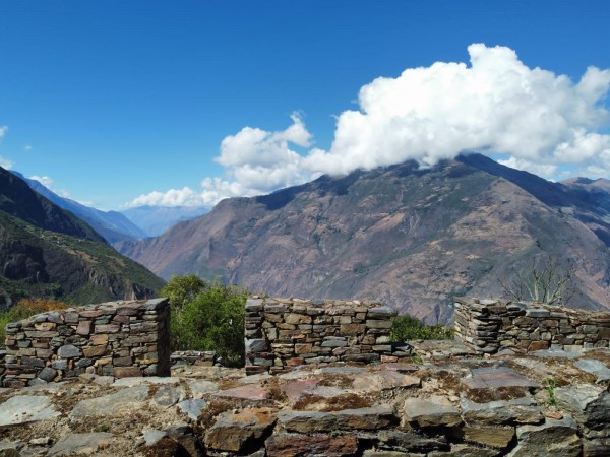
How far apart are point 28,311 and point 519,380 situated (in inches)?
1551

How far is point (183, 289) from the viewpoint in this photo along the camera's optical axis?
41969 millimetres

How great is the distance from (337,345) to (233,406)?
465cm

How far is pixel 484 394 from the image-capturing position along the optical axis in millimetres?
4945

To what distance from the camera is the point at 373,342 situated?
9367 millimetres

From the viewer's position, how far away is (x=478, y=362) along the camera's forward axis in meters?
6.32

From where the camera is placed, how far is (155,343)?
931 centimetres

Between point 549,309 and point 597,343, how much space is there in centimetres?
138

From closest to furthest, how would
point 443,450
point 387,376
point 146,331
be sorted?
point 443,450, point 387,376, point 146,331

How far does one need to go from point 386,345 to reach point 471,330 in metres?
2.70

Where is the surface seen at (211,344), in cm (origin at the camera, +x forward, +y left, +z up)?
(2205, 495, -620)

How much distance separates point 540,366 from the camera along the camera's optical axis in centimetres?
589

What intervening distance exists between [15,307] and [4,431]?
41.1 metres

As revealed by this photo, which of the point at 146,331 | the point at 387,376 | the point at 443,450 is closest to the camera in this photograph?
the point at 443,450

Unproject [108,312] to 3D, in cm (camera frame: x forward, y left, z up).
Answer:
(921, 438, -187)

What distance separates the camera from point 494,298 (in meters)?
10.9

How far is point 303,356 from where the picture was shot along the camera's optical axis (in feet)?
30.5

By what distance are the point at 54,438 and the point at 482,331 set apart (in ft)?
29.7

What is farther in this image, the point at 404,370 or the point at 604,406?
the point at 404,370

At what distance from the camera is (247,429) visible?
4.58 metres

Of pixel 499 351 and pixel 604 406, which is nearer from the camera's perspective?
pixel 604 406

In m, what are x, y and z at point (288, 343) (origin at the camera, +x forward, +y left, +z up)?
(9.31, 0.38, -2.60)
